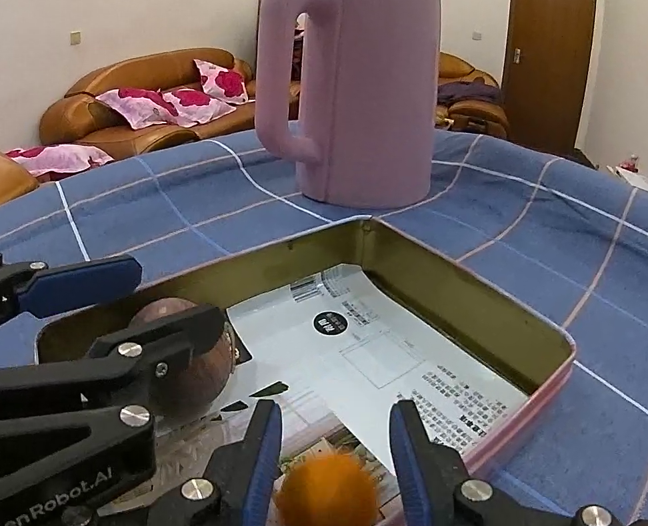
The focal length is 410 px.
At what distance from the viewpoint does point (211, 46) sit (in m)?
3.33

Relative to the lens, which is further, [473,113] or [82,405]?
[473,113]

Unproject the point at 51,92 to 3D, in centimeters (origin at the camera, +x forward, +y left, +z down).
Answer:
(202.2, 172.9, -114.1)

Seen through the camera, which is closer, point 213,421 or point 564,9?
point 213,421

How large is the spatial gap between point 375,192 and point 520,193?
5.58 inches

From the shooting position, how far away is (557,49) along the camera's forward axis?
321.4 cm

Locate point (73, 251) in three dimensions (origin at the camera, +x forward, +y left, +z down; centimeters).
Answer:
(28.9, 20.4, -1.4)

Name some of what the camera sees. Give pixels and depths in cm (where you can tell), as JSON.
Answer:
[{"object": "blurred orange", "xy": [328, 504], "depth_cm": 11.1}, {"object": "purple fruit", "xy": [188, 374]}, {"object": "tray", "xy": [488, 301], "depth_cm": 18.9}]

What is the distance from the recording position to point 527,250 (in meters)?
0.31

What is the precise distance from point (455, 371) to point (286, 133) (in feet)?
0.75

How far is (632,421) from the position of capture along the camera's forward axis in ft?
0.53

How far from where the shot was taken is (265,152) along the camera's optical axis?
443 mm

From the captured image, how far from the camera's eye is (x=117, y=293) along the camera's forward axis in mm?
162

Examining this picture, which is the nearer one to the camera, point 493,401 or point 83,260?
point 493,401

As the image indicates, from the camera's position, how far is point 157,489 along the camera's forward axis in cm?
13.8

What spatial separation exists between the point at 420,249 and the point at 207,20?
152.01 inches

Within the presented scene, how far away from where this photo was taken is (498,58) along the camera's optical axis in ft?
11.42

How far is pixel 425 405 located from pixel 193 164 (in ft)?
1.09
